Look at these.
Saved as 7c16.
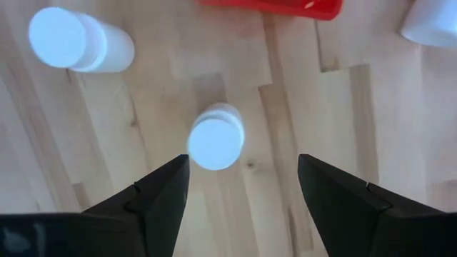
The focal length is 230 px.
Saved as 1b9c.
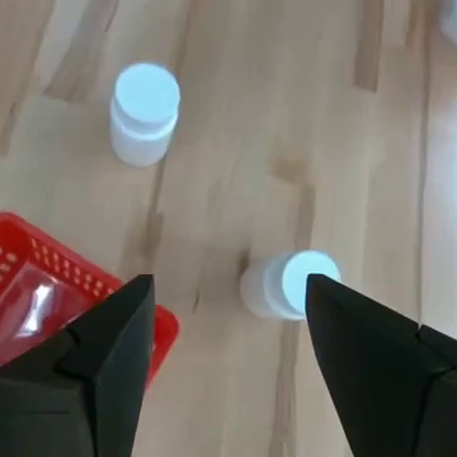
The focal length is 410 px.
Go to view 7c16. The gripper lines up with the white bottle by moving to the left.
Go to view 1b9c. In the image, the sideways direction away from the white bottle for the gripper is right.
